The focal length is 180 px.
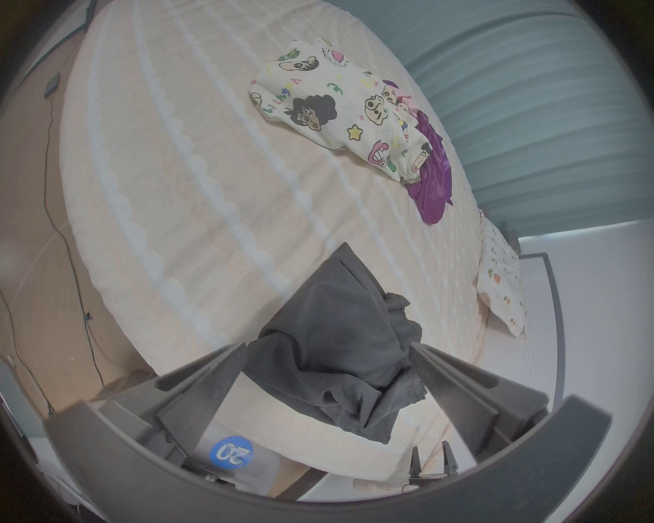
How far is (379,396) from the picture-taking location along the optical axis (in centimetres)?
19.2

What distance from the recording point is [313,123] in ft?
0.618

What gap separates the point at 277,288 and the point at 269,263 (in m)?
0.026

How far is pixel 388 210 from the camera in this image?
0.916 feet

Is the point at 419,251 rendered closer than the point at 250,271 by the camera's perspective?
No

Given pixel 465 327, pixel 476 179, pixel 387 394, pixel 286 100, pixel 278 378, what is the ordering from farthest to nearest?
pixel 476 179
pixel 465 327
pixel 387 394
pixel 286 100
pixel 278 378

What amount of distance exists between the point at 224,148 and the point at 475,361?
105.8 cm

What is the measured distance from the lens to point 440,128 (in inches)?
27.06

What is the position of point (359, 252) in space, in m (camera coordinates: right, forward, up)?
(0.043, 0.232, 0.012)

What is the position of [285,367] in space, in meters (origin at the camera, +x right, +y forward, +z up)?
(-0.036, 0.138, -0.093)

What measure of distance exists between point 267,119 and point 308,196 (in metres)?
0.109

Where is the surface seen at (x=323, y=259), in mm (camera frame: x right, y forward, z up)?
(-3, 200, 2)

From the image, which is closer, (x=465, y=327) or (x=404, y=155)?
(x=404, y=155)

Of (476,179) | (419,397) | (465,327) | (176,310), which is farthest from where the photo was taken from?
(476,179)

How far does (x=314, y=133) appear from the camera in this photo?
0.650ft

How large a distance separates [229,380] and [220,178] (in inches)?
6.37

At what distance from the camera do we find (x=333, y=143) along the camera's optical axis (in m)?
0.206

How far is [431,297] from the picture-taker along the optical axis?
0.347 meters

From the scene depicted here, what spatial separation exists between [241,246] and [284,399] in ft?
0.496

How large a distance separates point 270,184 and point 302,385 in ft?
0.647

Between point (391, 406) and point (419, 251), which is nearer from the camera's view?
point (391, 406)

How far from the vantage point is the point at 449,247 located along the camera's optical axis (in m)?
0.444

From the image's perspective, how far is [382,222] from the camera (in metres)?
0.266
